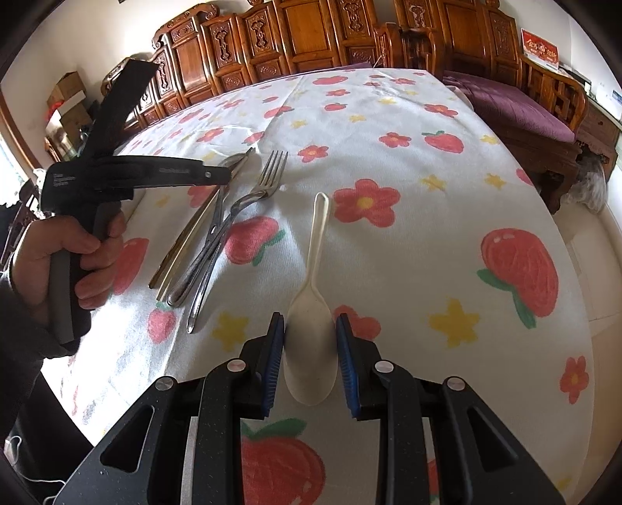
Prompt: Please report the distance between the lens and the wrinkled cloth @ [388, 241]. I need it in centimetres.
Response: The wrinkled cloth @ [388, 241] sits about 16.3 cm away.

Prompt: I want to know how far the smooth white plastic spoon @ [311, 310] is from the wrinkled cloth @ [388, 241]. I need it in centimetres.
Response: It comes to 8.0 cm.

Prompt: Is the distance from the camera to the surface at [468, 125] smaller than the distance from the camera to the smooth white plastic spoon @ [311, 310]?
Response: No

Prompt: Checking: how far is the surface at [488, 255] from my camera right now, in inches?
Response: Maybe 5.4 in.

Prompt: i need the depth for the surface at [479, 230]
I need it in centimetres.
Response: It's about 15.0 cm away.

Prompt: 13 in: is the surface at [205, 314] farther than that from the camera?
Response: No

